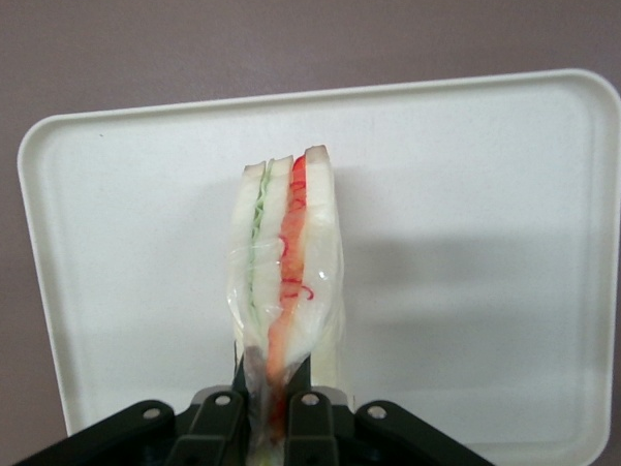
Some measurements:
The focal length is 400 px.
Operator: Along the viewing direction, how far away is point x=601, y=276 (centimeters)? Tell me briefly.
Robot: The distance between the lens and point x=601, y=276 is 25.9 cm.
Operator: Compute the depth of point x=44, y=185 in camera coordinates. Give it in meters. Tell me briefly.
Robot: From the lens, point x=44, y=185 is about 0.271 m away.
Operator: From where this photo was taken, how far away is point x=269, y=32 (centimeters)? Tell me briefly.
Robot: Point x=269, y=32 has a depth from the camera of 25.3 cm.
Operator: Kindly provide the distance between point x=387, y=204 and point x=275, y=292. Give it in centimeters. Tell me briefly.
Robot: A straight line from point x=387, y=204 to point x=275, y=292 would be 12.1 cm long.
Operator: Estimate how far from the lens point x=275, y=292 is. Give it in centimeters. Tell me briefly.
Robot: In this image, the depth of point x=275, y=292 is roughly 17.0 cm.
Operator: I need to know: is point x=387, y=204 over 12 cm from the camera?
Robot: Yes
